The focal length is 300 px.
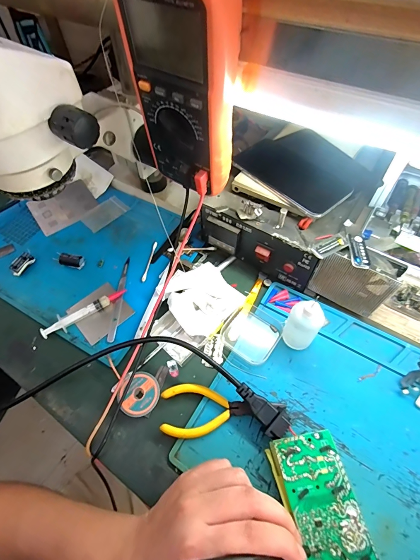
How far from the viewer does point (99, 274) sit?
429 millimetres

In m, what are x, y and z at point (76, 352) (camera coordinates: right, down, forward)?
(-0.167, 0.089, 0.371)

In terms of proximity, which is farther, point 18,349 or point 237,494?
point 18,349

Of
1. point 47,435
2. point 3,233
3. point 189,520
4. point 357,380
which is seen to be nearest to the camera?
point 189,520

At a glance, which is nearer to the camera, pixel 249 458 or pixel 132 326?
pixel 249 458

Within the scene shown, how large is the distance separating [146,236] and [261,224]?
0.621 feet

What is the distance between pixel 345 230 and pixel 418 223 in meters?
0.172

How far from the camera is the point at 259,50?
0.245 m

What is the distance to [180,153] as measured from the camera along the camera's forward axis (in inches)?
11.61

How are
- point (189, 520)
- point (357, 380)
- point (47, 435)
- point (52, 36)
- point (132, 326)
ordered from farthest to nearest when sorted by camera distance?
point (47, 435) → point (52, 36) → point (132, 326) → point (357, 380) → point (189, 520)

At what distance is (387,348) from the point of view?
14.35 inches

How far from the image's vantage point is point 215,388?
0.344 m

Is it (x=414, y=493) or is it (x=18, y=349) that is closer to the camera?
(x=414, y=493)

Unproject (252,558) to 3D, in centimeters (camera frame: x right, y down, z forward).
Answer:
(2.9, 19.2, 21.4)

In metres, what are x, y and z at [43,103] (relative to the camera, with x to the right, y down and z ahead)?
(-0.140, -0.149, 0.244)

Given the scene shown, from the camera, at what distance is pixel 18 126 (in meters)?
0.242

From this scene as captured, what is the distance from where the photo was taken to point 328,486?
10.84 inches

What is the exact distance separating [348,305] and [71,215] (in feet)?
1.436

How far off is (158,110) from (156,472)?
13.59 inches

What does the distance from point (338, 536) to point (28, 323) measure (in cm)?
39.2

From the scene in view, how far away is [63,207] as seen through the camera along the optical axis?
494 mm

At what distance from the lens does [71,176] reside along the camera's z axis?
0.323m

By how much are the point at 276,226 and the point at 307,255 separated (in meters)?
0.051
